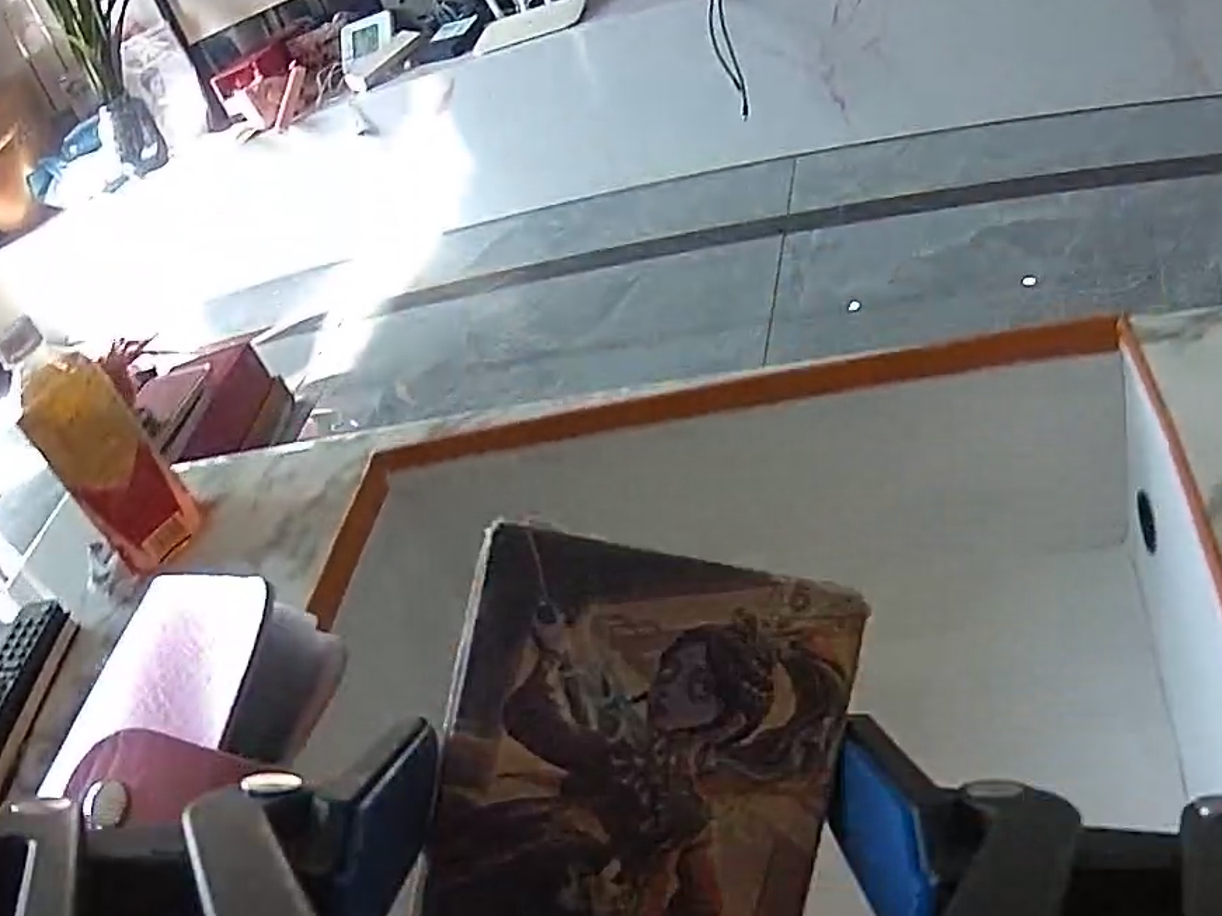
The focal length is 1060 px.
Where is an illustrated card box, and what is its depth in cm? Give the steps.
Pixel: (648, 711)
Edges: (443, 778), (814, 854)
Size in the image = sqrt((814 - 443)**2 + (854 - 778)**2) = 379 px
True size ~ 4.7 cm
Distance from the camera = focal length * true size / size in the image = 1060 * 4.7 / 379 = 13.1 cm
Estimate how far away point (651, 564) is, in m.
0.132
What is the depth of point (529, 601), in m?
0.132
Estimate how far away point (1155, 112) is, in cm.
143.1
